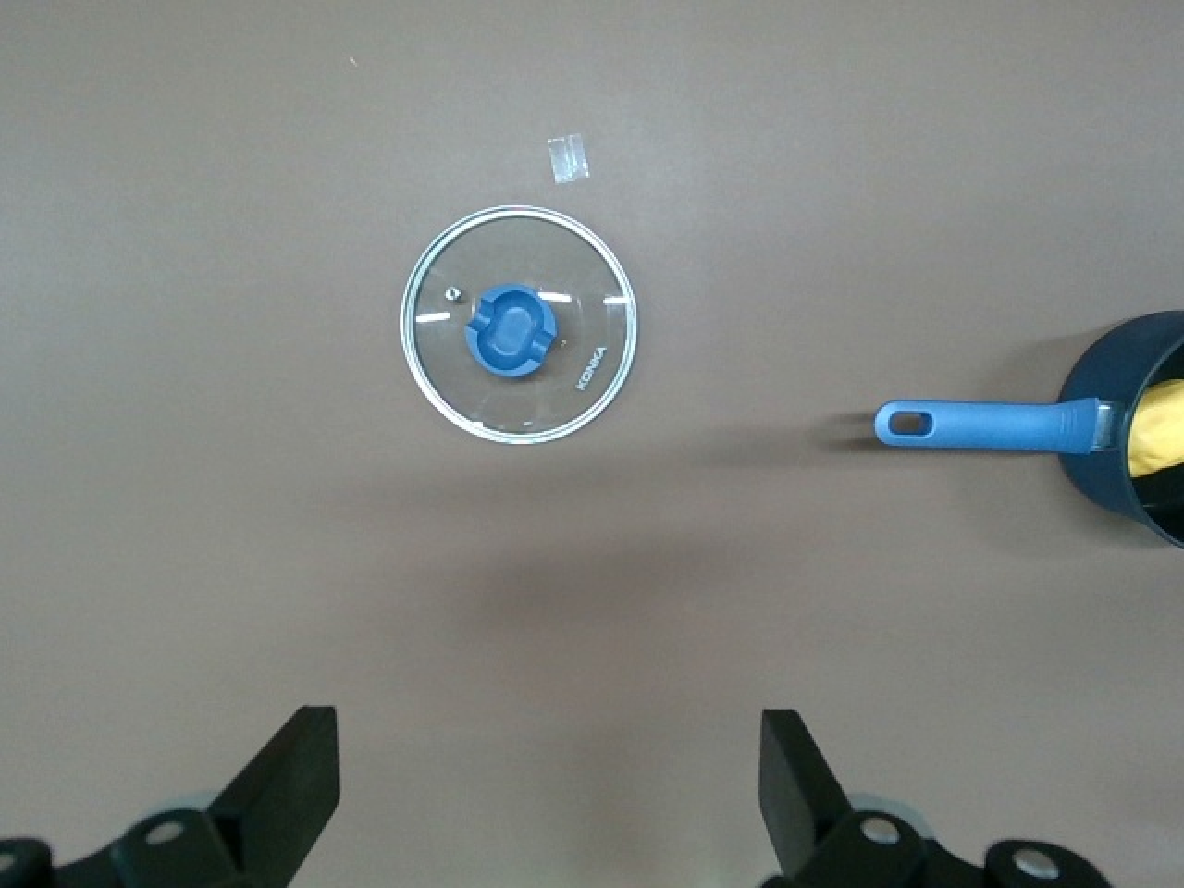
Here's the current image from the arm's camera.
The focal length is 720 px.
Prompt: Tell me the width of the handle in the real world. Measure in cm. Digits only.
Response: 2.9

